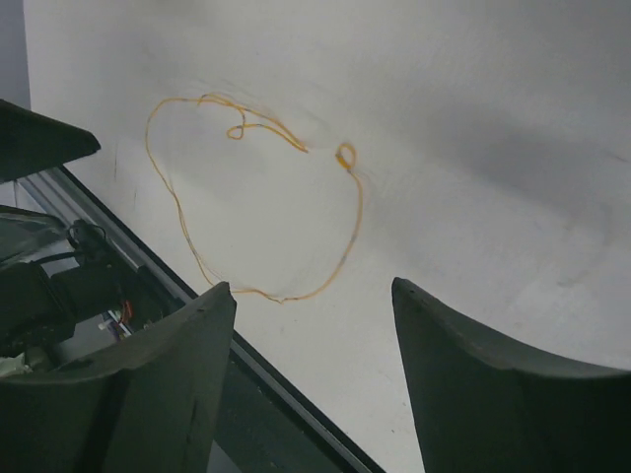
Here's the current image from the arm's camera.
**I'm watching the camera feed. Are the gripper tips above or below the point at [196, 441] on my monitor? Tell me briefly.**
The gripper tips appear above the point at [196, 441] in the 2D image.

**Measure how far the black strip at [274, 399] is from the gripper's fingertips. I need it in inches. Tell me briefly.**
The gap from the gripper tips to the black strip at [274, 399] is around 9.8 in.

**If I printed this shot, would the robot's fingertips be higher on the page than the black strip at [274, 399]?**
Yes.

